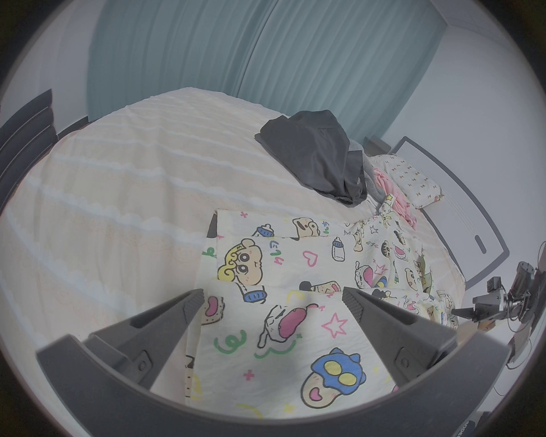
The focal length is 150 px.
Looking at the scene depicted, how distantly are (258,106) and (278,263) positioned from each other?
1.019 meters

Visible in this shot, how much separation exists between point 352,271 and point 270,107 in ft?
4.719

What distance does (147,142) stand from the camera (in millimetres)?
201

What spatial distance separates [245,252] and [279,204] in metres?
0.104

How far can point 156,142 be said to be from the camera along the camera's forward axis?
0.211m

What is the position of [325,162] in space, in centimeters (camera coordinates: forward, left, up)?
(27.5, -10.7, 11.3)

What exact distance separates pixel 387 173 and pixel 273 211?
1342 mm

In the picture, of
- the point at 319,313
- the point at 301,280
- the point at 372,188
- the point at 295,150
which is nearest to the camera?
the point at 319,313

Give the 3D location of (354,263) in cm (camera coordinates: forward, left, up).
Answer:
(19.0, -11.8, -6.4)

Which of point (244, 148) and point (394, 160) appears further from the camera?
point (394, 160)

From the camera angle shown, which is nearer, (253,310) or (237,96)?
(253,310)

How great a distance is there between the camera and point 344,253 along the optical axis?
7.68 inches

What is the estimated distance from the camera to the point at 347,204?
314mm

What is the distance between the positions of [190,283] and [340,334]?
0.145 metres

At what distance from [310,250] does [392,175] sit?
132.9 cm

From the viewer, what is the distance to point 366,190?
1.191ft

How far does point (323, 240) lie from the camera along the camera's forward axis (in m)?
0.193

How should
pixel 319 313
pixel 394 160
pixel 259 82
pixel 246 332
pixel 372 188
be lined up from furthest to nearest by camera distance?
1. pixel 394 160
2. pixel 259 82
3. pixel 372 188
4. pixel 319 313
5. pixel 246 332

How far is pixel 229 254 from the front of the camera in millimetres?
134

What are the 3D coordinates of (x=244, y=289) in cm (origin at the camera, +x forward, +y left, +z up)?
(11.7, 2.3, -6.0)

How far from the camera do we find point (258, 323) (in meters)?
0.102

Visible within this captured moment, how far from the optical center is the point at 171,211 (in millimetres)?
143

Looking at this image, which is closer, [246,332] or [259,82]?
[246,332]
